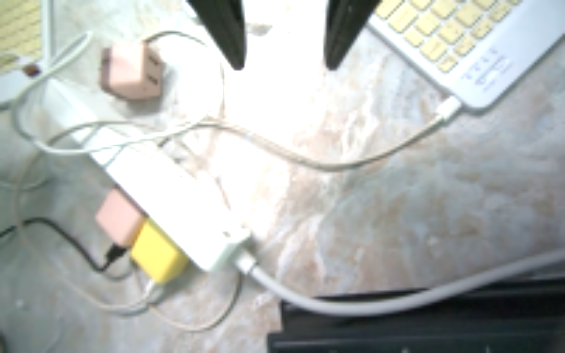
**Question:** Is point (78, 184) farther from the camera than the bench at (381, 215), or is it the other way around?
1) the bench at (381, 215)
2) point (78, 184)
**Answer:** 2)

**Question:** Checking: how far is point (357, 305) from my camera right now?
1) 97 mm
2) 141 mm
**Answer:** 2)

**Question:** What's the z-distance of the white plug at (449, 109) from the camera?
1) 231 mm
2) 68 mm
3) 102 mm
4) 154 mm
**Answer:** 4)

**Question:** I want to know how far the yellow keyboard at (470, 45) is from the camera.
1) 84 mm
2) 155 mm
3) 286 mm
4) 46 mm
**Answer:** 2)

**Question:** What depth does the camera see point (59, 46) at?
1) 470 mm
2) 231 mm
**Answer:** 2)

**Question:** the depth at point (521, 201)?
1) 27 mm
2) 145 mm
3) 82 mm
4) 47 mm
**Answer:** 2)

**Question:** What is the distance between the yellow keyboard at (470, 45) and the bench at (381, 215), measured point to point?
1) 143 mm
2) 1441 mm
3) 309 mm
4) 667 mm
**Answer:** 1)

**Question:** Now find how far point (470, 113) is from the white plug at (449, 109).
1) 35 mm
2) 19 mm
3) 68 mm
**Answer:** 2)

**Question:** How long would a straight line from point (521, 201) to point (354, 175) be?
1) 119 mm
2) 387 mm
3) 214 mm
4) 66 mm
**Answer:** 1)

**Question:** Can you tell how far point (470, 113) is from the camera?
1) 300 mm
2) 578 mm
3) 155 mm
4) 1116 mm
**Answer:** 3)

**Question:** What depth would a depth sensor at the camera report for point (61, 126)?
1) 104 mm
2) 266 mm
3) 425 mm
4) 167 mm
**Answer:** 4)

